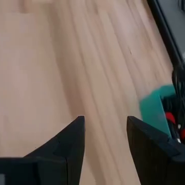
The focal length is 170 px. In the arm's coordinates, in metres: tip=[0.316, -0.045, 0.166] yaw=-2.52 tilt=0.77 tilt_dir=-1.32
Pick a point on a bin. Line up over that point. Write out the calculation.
Bin: at (154, 111)
Spot straight below the gripper: (62, 140)
Gap right in the image: about 0.162 m
Gap up in the image: about 0.055 m
Image right, in the arm's axes = (cos(yaw), sin(yaw)) = (cos(-2.52), sin(-2.52)) = (-0.813, -0.582)
Image up, in the arm's axes = (-sin(yaw), cos(yaw)) = (0.582, -0.813)
Move = gap right * image right + gap up * image up = 0.162 * (-0.813, -0.582) + 0.055 * (0.582, -0.813) = (-0.100, -0.139) m
Target = tip + move = (0.316, -0.045) + (-0.100, -0.139) = (0.216, -0.184) m
Length of the move = sqrt((-0.100)^2 + (-0.139)^2) = 0.171 m
Already lined up (within 0.02 m)? 0.171 >= 0.02, so no
